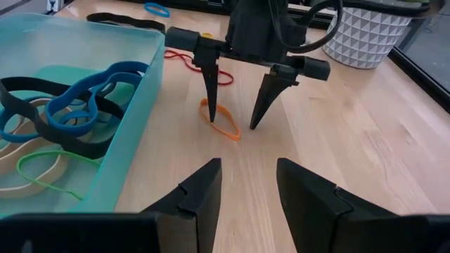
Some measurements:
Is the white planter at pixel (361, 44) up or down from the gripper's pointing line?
Up.
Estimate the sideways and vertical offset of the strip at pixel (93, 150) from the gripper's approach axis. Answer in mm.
Left 132 millimeters, then down 37 millimeters.
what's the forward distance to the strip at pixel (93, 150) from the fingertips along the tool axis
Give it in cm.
9.1 centimeters.
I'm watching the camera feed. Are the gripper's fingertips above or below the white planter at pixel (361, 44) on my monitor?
Below.
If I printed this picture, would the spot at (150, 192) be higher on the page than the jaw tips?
No.
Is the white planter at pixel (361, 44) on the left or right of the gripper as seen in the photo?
Right.
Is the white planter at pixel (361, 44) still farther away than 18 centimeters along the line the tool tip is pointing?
Yes.
